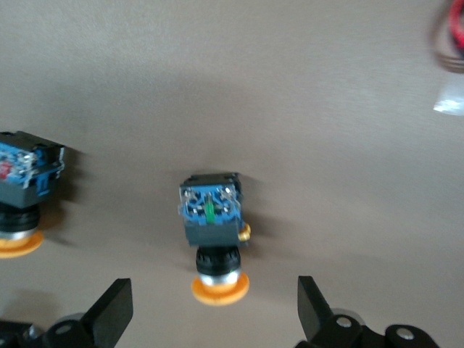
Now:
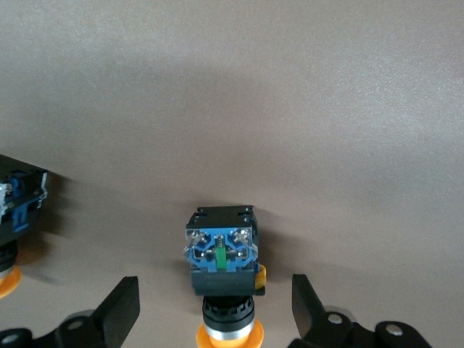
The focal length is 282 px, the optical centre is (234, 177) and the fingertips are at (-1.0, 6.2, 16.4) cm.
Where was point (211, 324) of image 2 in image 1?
[203, 271]
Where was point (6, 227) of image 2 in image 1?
[32, 190]
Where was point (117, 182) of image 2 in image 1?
[123, 155]
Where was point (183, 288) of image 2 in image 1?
[180, 247]
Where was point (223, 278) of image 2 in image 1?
[211, 231]
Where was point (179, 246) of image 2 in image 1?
[176, 209]
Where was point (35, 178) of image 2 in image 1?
[55, 151]
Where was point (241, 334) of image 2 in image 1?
[229, 281]
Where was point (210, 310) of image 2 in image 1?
[202, 259]
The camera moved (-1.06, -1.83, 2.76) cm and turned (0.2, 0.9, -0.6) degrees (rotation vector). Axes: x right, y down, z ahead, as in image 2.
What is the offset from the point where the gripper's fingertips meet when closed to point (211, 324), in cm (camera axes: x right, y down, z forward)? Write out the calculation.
Match in image 1: (203, 271)
Lens distortion: small
With the camera's turn undone = (203, 271) rotated by (-0.2, -0.9, 0.6) degrees = (197, 272)
Parallax in y = 272 − 324 = -52 px
Pixels from centre = 272 − 177 = 95 px
Depth = (focal length × move down − pixels from centre × move ahead) ÷ parallax = (282 × (-1.83) − 95 × 2.76) ÷ (-52) = (-516.06 − 262.2) ÷ (-52) = -778.26 ÷ (-52) = 15.0 cm
Right of the camera = (x − centre x) × depth ÷ focal length = (211 − 234) × 15.0 ÷ 282 = -1.2 cm
Down from the camera = (y − centre y) × depth ÷ focal length = (324 − 177) × 15.0 ÷ 282 = 7.8 cm
From the fingertips = (right, down, depth) − fingertips = (-1.2, 7.8, 15.0) − (-1.0, 6.2, 16.4) = (-0.2, 1.6, -1.4) cm
If I closed now, would that point be between the fingertips? maybe
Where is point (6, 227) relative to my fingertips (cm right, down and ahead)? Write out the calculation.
Match in image 1: (32, 190)
Lens distortion: small
With the camera's turn undone = (32, 190) rotated by (-0.2, -0.9, 0.6) degrees = (25, 189)
Parallax in y = 189 − 227 = -38 px
Pixels from centre = 189 − 177 = 12 px
Depth = (focal length × move down − pixels from centre × move ahead) ÷ parallax = (282 × (-1.83) − 12 × 2.76) ÷ (-38) = (-516.06 − 33.12) ÷ (-38) = -549.18 ÷ (-38) = 14.5 cm
Right of the camera ≈ -11.9 cm
Down from the camera ≈ 2.6 cm
From the fingertips = (right, down, depth) − fingertips = (-11.9, 2.6, 14.5) − (-1.0, 6.2, 16.4) = (-10.9, -3.6, -1.9) cm
If I closed now, would that point be between the fingertips? no
